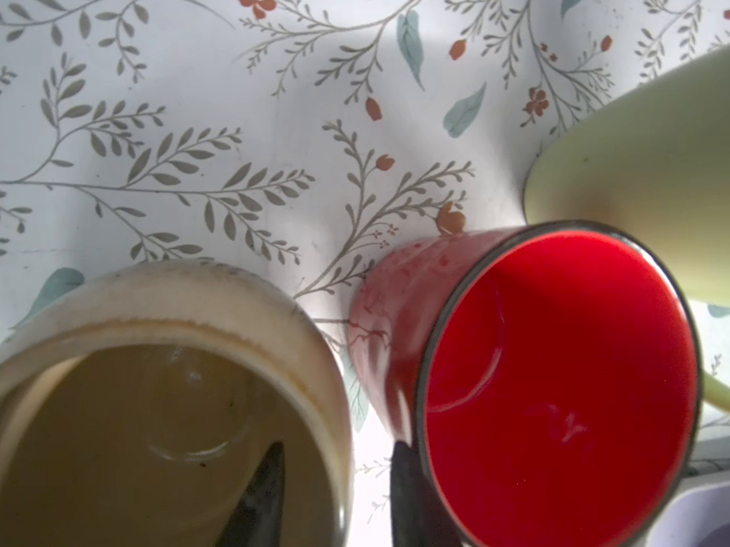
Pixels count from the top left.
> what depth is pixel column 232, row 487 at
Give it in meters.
Around 0.144m.
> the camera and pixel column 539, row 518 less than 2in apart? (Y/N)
N.
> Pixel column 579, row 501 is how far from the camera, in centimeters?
Around 12.3cm.
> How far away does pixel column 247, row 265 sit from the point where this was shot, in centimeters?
Around 15.9cm.
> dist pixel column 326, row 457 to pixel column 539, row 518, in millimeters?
Around 80mm.
